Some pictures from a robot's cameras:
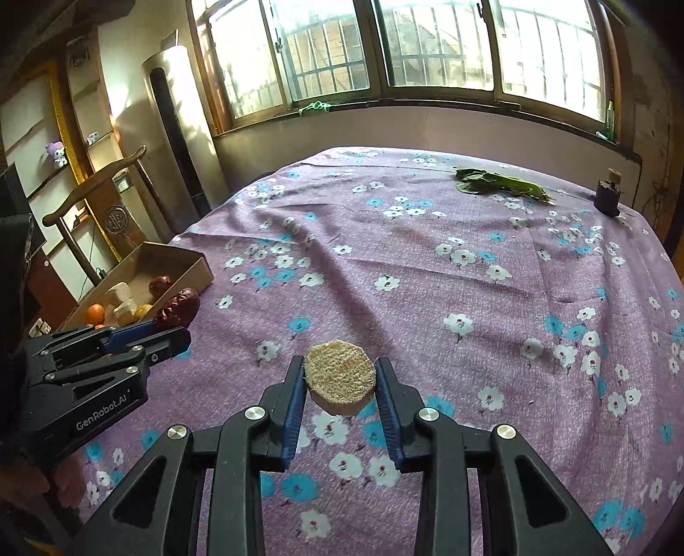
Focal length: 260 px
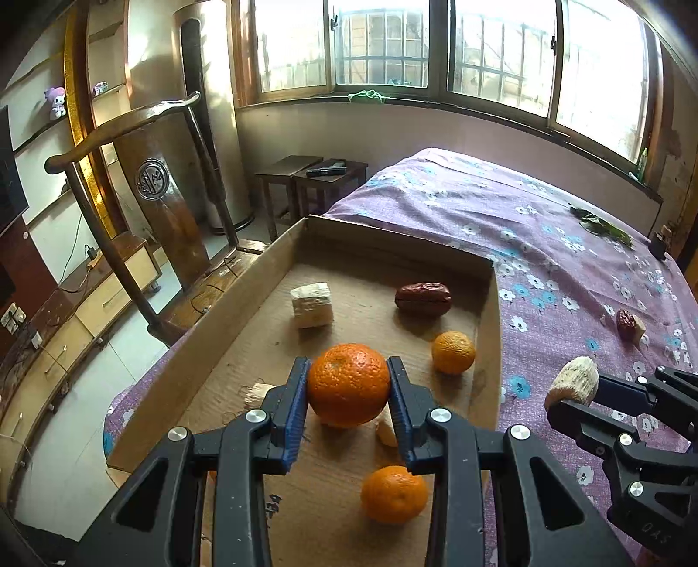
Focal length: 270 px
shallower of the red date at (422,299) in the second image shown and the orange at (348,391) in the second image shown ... orange
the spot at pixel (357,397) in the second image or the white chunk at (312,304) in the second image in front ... spot at pixel (357,397) in the second image
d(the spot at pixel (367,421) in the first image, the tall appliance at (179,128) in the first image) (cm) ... 201.4
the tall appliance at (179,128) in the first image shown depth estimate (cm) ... 129.6
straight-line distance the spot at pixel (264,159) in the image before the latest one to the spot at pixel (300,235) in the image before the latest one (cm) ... 164.9
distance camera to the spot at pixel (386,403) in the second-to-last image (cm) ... 8.6
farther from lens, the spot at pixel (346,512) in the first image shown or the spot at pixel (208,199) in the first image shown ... spot at pixel (208,199) in the first image shown
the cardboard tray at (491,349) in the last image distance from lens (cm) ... 17.9
